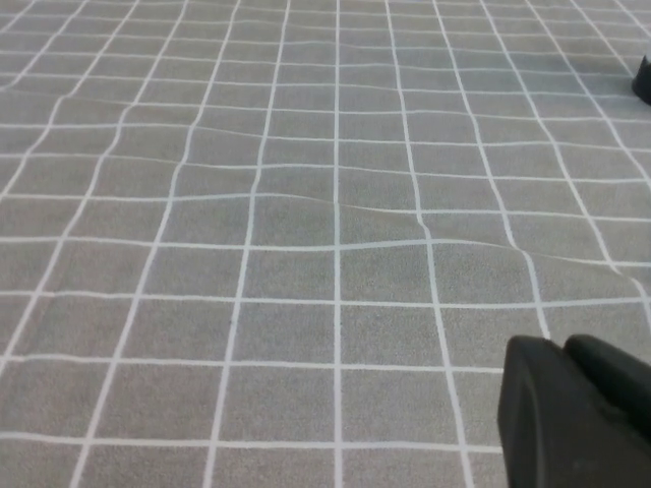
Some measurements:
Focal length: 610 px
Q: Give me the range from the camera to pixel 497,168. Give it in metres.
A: About 0.395 m
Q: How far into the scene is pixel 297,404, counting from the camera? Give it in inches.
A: About 10.3 in
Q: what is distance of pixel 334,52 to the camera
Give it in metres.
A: About 0.521 m
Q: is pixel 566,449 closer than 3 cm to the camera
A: No
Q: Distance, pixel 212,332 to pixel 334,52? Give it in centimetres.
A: About 31.6 cm
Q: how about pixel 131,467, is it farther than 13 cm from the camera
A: Yes
